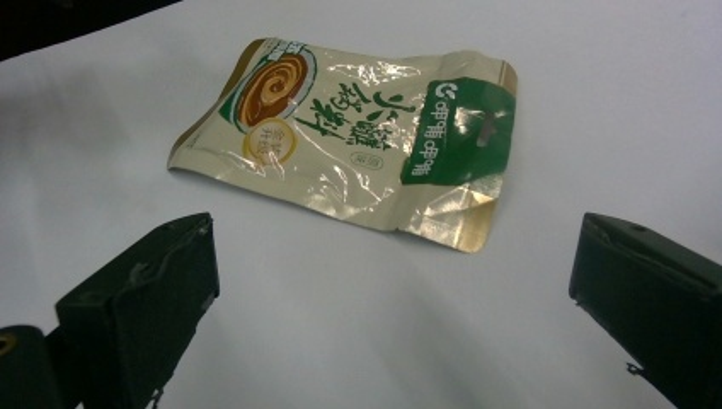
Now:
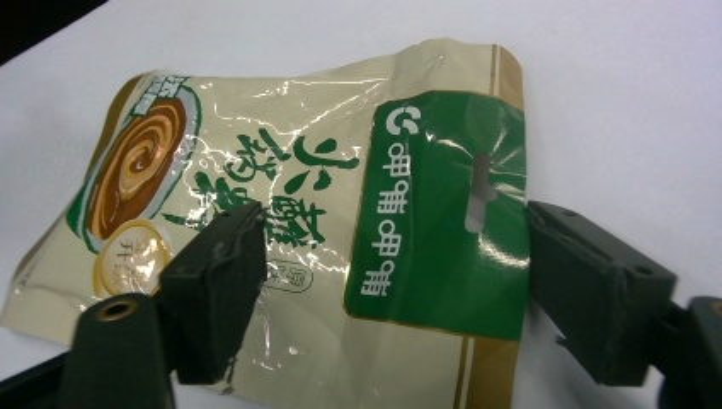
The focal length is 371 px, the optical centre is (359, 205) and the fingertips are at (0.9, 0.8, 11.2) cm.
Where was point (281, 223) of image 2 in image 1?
[364, 135]
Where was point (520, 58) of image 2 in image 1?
[516, 71]
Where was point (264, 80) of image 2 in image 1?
[357, 55]
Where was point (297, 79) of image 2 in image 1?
[379, 58]
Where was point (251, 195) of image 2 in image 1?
[346, 117]
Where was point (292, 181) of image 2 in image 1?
[372, 114]
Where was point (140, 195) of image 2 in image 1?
[277, 105]
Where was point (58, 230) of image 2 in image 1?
[213, 119]
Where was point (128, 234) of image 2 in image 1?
[268, 125]
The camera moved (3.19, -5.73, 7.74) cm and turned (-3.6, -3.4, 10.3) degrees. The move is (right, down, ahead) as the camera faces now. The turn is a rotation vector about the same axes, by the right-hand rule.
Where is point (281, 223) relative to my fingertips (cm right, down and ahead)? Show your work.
In image 1: (364, 135)
Lens distortion: small
With the camera's turn undone = (364, 135) rotated by (3.6, 3.4, -10.3) degrees = (371, 109)
Disparity in y = 109 − 223 = -114 px
Pixels from centre = 109 − 205 = -96 px
Depth = (focal length × move down − pixels from centre × move ahead) / disparity = (371 × (-5.73) − (-96) × 7.74) / (-114) = (-2125.83 − (-743.04)) / (-114) = -1382.79 / (-114) = 12.1 cm
Right of the camera = (x − centre x) × depth / focal length = (281 − 359) × 12.1 / 371 = -2.5 cm
Down from the camera = (y − centre y) × depth / focal length = (223 − 205) × 12.1 / 371 = 0.6 cm
Offset = (right, down, depth) − fingertips = (-2.5, 0.6, 12.1) − (0.9, 0.8, 11.2) = (-3.4, -0.2, 0.9) cm
Between the fingers? maybe
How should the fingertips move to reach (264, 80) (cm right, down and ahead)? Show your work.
In image 1: (357, 55)
Lens distortion: small
With the camera's turn undone = (357, 55) rotated by (3.6, 3.4, -10.3) degrees = (350, 28)
Disparity in x = 350 − 264 = 86 px
Pixels from centre = 350 − 359 = -9 px
Depth = (focal length × move right − pixels from centre × move ahead) / disparity = (371 × 3.19 − (-9) × 7.74) / 86 = (1183.49 − (-69.66)) / 86 = 1253.15 / 86 = 14.6 cm
Right of the camera = (x − centre x) × depth / focal length = (264 − 359) × 14.6 / 371 = -3.7 cm
Down from the camera = (y − centre y) × depth / focal length = (80 − 205) × 14.6 / 371 = -4.9 cm
Offset = (right, down, depth) − fingertips = (-3.7, -4.9, 14.6) − (0.9, 0.8, 11.2) = (-4.6, -5.7, 3.4) cm
Between the fingers? no
